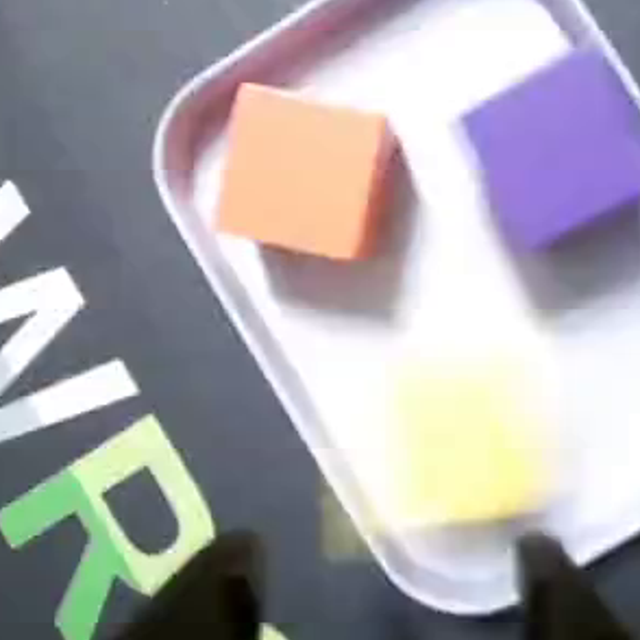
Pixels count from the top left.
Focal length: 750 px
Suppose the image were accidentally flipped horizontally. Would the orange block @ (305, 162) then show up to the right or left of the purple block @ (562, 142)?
right

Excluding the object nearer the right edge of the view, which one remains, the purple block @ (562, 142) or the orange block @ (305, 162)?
the orange block

